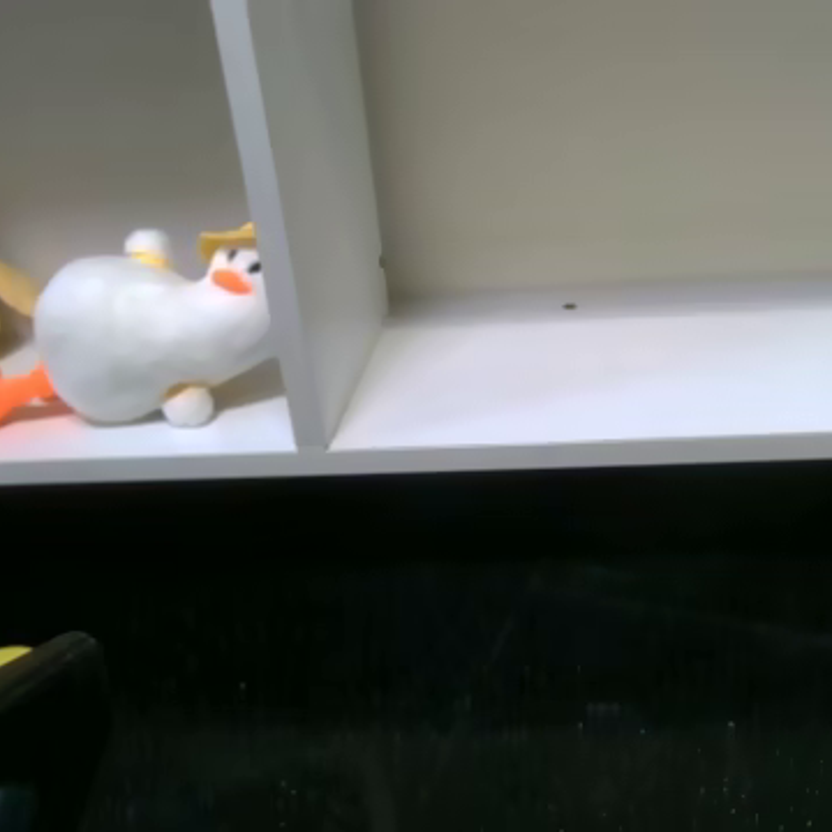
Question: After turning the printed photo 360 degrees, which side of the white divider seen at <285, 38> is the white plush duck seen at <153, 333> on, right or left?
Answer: left

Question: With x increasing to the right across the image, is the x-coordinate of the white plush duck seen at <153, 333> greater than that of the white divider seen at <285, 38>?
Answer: no

